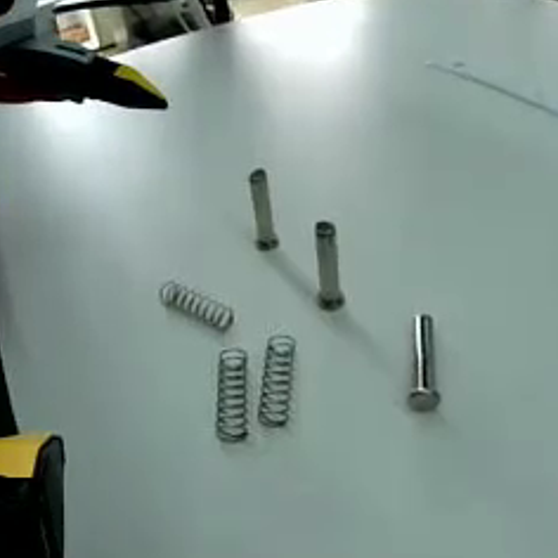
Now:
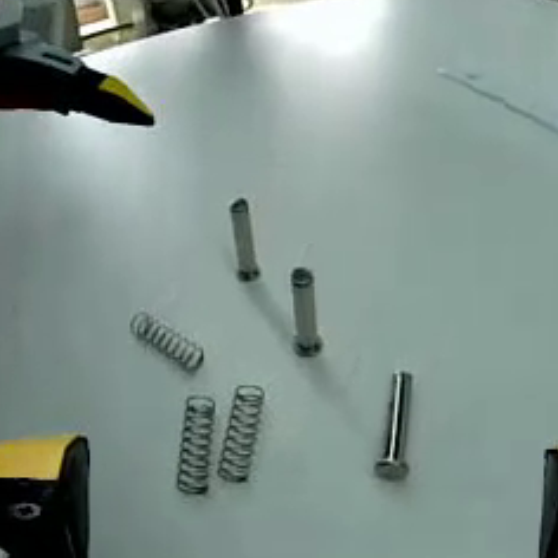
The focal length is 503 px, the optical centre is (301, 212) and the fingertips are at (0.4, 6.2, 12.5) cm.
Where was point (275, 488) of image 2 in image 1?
[311, 430]
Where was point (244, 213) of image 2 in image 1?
[262, 184]
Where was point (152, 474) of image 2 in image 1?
[190, 426]
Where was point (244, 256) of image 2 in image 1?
[263, 226]
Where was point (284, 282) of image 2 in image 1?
[307, 238]
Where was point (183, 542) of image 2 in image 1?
[223, 488]
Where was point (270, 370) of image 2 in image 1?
[297, 325]
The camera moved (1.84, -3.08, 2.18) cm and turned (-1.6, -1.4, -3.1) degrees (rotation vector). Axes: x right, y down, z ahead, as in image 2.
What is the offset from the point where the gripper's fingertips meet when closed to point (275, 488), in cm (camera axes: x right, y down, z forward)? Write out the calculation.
In image 1: (311, 430)
Lens distortion: too large to triangulate
Estimated depth ≈ 21.6 cm
Right of the camera ≈ -1.3 cm
Down from the camera ≈ 13.3 cm
From the fingertips = (right, down, depth) - fingertips = (-1.3, 13.3, 21.6) - (0.4, 6.2, 12.5) = (-1.7, 7.1, 9.1) cm
Between the fingers? no
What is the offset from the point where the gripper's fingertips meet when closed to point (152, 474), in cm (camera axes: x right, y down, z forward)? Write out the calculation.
In image 1: (190, 426)
Lens distortion: too large to triangulate
Estimated depth ≈ 22.1 cm
Right of the camera ≈ -7.5 cm
Down from the camera ≈ 13.2 cm
From the fingertips = (right, down, depth) - fingertips = (-7.5, 13.2, 22.1) - (0.4, 6.2, 12.5) = (-7.9, 7.0, 9.6) cm
Between the fingers? no
